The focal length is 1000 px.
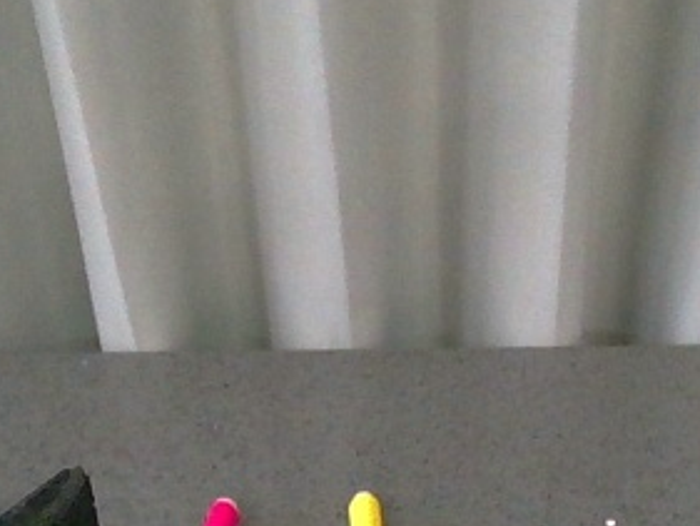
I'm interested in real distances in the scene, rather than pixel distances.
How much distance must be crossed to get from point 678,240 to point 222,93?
315 mm

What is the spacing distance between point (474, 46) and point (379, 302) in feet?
0.61

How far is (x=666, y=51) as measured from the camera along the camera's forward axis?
24.10 inches

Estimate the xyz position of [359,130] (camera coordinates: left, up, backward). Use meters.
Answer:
(-0.007, 0.080, -0.605)

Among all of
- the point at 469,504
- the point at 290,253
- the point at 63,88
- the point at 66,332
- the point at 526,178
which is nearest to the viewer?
the point at 469,504

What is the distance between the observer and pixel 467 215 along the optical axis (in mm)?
672

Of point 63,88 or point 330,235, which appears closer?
point 63,88

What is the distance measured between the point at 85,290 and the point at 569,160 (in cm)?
35.6

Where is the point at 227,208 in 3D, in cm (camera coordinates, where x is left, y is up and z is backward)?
(8.3, 3.8, -69.1)

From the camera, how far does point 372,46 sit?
23.26 inches

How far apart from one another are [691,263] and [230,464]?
324 millimetres

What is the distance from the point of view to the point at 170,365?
25.98 inches

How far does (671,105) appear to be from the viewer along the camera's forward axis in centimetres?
62.3

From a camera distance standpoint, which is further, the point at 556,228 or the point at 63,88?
the point at 556,228

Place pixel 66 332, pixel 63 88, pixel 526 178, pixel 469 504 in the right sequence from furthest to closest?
pixel 66 332 → pixel 526 178 → pixel 63 88 → pixel 469 504

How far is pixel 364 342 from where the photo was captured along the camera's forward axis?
68.7cm

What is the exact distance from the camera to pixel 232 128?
0.66m

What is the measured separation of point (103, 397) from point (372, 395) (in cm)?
16.9

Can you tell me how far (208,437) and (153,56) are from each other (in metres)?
0.23

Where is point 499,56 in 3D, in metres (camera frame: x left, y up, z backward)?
(-0.089, 0.123, -0.587)

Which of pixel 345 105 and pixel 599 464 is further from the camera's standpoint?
pixel 345 105

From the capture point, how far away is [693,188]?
622mm

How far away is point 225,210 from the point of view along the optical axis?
2.269 ft
